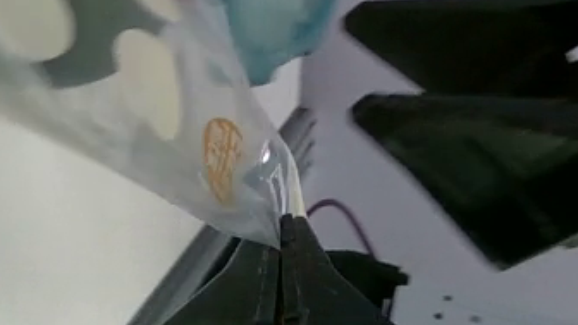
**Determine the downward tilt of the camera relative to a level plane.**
roughly 13°

